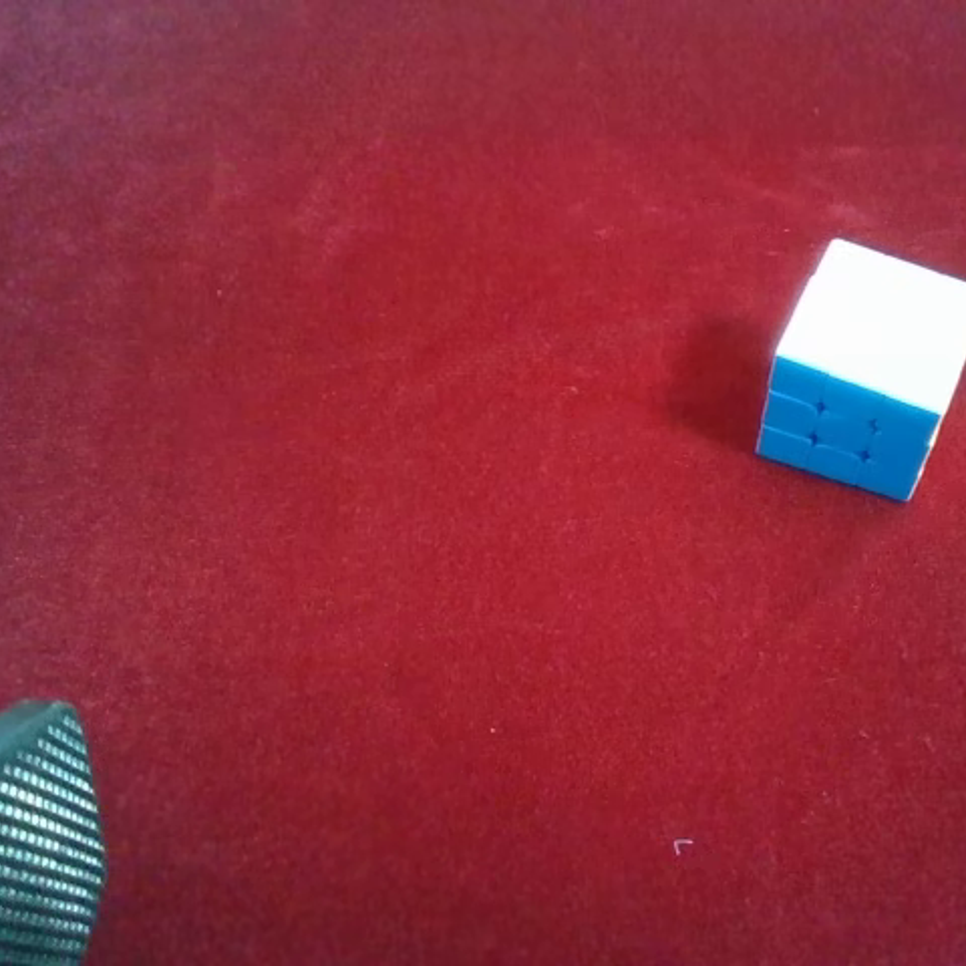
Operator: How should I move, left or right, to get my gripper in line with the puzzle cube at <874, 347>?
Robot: right
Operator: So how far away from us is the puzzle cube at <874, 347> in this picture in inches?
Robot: 15.4 inches
